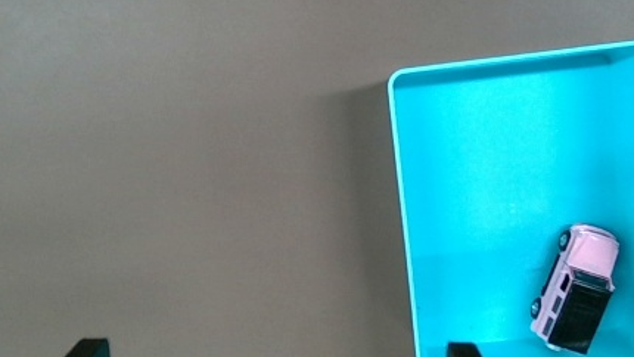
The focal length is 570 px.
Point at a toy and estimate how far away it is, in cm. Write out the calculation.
Pixel: (569, 310)
Opposite edges: (552, 347), (600, 229)
Size in pixels = √((600 − 552)² + (347 − 229)²) = 127 px
Real size ≈ 12.7 cm
Depth = focal length × real size / size in pixels = 570 × 12.7 / 127 = 57.0 cm
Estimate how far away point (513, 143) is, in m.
0.59
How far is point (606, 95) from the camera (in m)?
0.58
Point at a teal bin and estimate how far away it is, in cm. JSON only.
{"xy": [527, 145], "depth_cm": 59.1}
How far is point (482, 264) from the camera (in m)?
0.61
